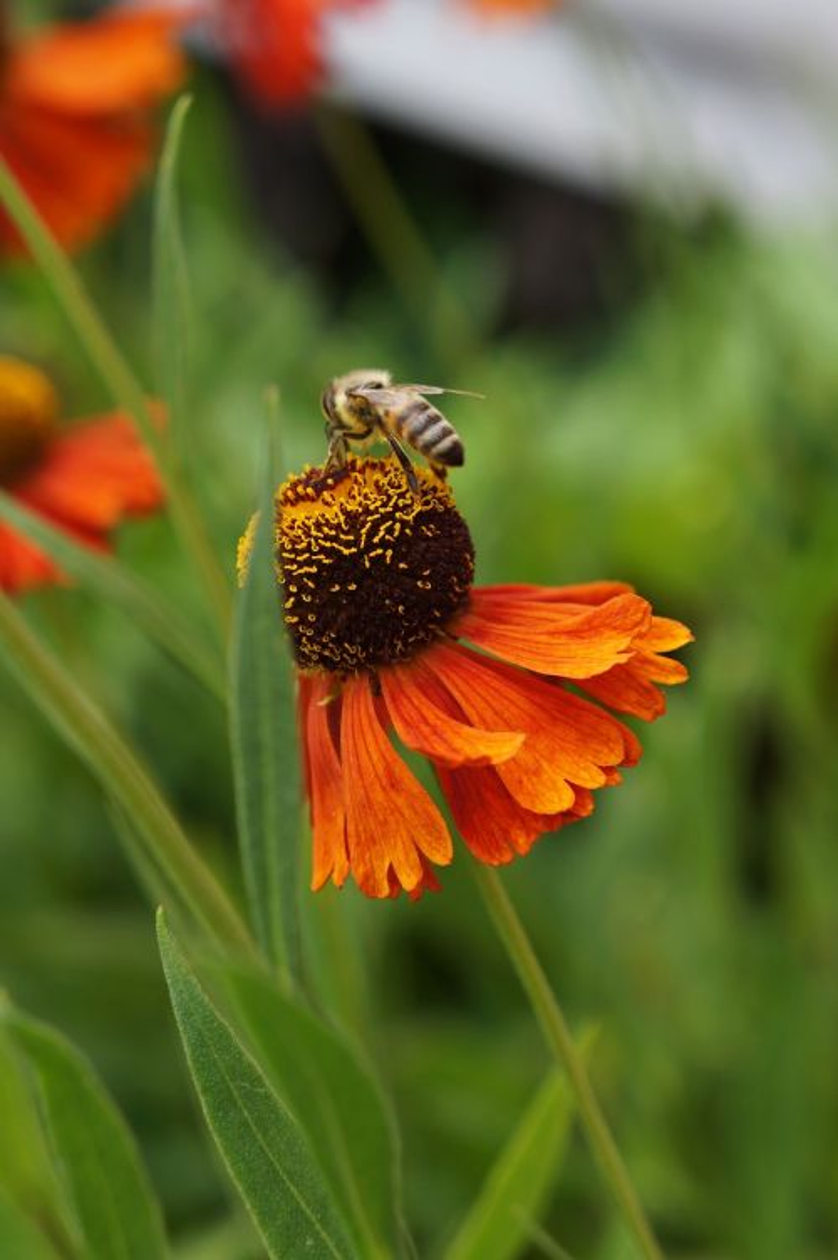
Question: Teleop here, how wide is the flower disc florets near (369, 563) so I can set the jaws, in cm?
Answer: Approx. 1.7 centimetres.

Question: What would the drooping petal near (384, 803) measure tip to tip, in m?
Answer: Approx. 0.017 metres.

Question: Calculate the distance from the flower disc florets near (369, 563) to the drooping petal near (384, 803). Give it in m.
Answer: Approx. 0.030 metres.

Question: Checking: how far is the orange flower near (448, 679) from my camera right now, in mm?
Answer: Approx. 237 millimetres.

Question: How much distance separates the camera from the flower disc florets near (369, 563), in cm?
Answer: Approx. 24.3 centimetres.

